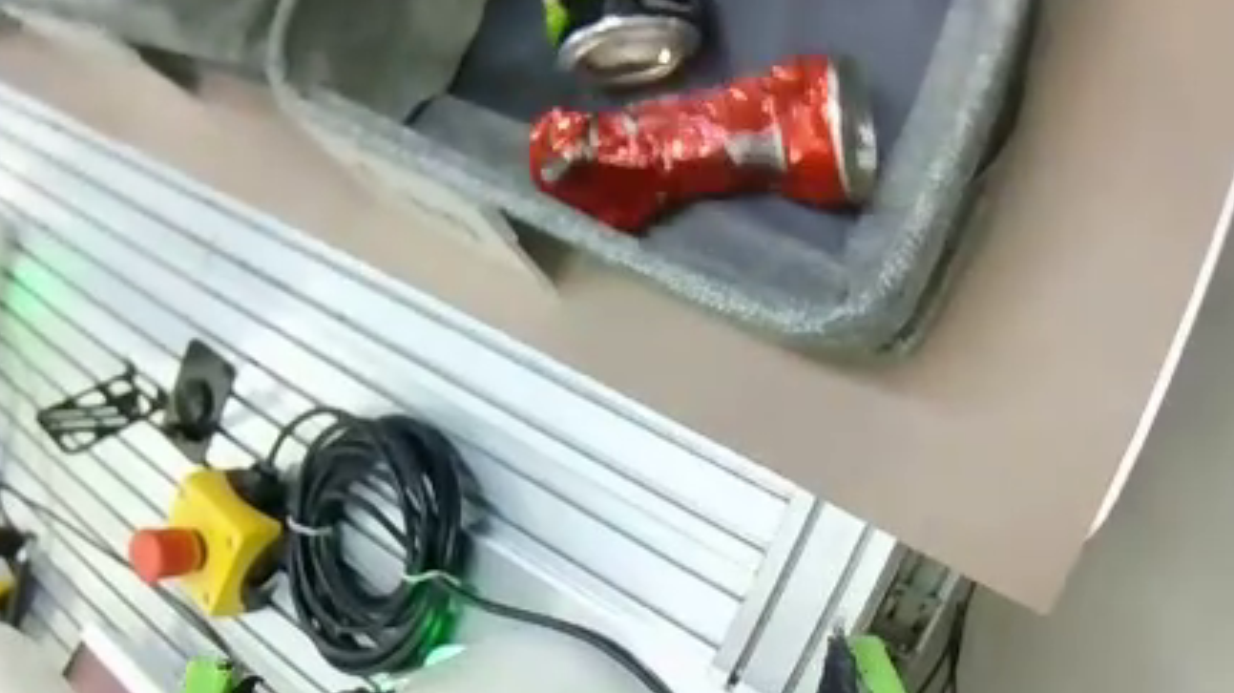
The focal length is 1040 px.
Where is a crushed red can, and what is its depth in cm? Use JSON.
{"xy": [788, 133], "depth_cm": 34.3}
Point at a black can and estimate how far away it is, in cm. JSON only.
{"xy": [625, 10], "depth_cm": 37.6}
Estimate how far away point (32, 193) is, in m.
0.911
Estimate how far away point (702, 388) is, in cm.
41.0
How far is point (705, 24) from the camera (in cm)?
39.8
